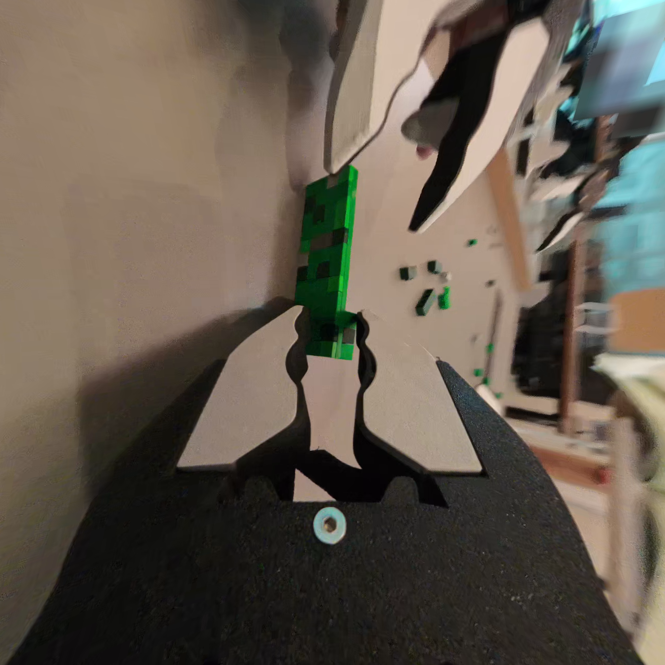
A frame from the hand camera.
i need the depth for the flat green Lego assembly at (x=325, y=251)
The camera is separated from the flat green Lego assembly at (x=325, y=251) by 14.4 centimeters.
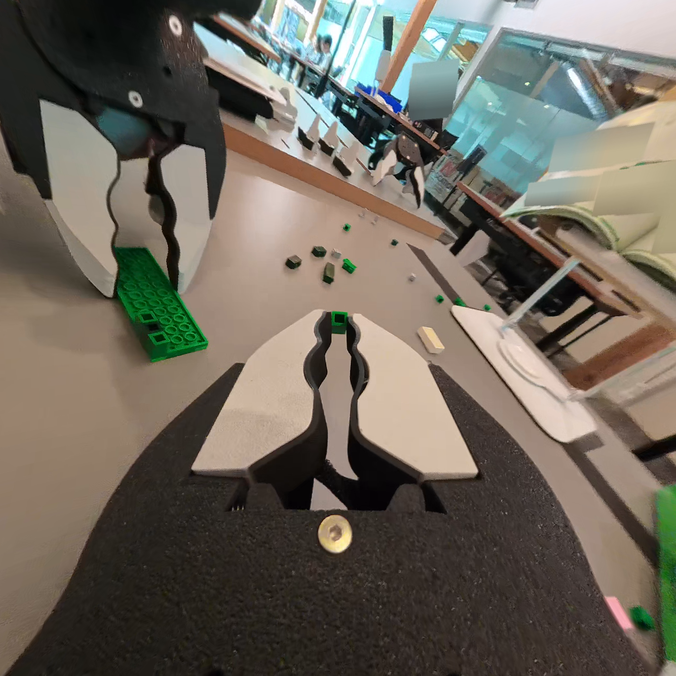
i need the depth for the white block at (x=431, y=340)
The camera is separated from the white block at (x=431, y=340) by 32.0 centimeters.
